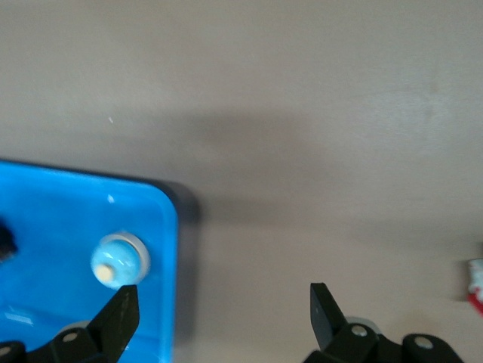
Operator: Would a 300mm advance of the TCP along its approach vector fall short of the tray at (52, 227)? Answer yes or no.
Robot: no
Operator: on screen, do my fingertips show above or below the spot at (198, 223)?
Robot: below
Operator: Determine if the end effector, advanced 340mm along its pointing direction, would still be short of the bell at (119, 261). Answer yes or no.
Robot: no
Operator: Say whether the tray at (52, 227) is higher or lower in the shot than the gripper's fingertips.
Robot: higher
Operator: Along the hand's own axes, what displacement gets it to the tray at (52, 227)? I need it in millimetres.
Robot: left: 235mm, down: 23mm and forward: 213mm
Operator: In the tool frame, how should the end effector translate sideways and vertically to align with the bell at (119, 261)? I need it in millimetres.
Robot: left: 125mm and down: 46mm
